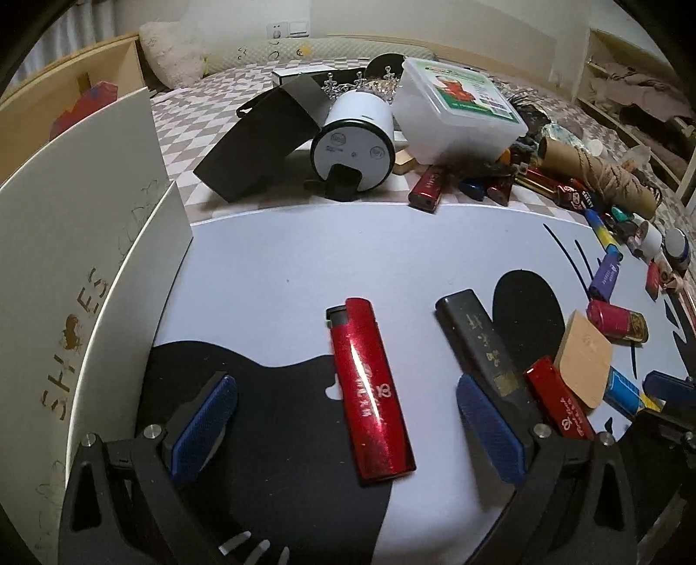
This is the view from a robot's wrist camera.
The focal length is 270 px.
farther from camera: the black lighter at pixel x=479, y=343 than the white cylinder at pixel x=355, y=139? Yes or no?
No
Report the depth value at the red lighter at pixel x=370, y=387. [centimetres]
Approx. 10 centimetres
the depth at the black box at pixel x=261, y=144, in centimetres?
Approx. 16 centimetres
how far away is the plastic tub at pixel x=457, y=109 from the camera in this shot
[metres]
Approx. 0.15 metres
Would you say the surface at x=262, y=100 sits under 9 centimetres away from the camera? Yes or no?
No
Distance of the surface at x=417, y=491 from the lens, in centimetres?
Approx. 8 centimetres
